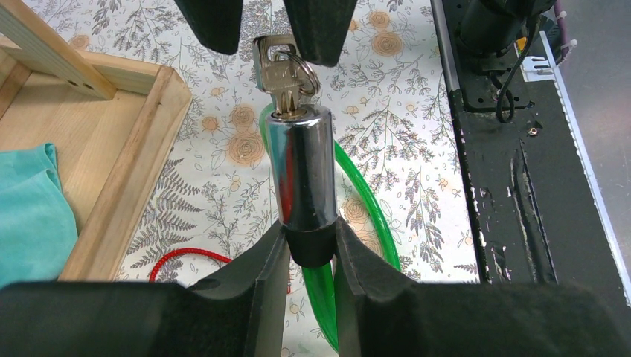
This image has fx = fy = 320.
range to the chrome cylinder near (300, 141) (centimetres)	9.7
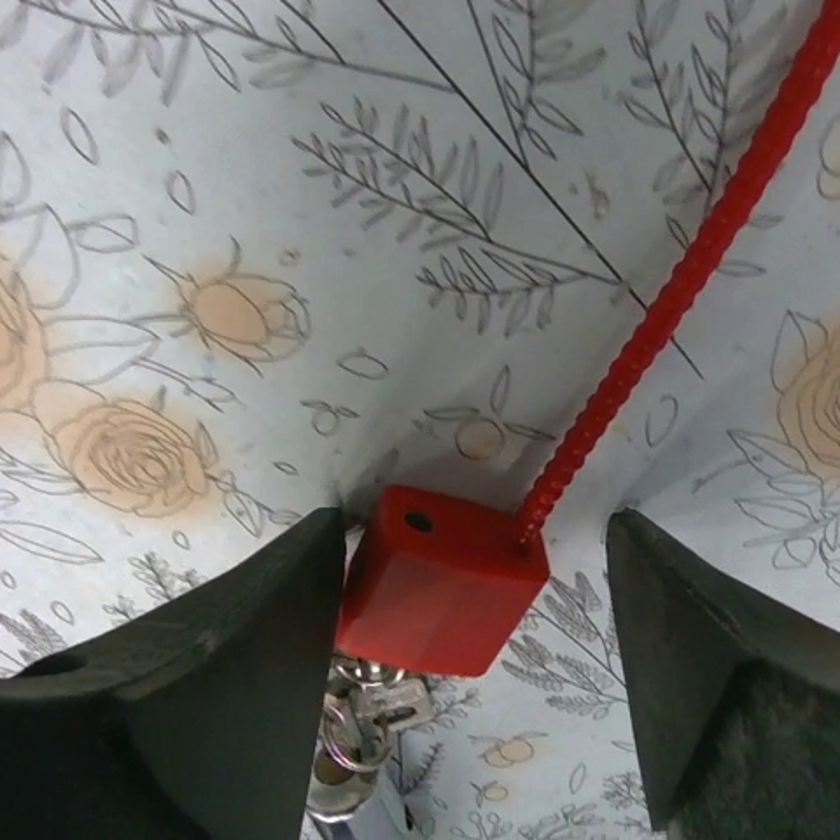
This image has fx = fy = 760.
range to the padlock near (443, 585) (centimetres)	13.7
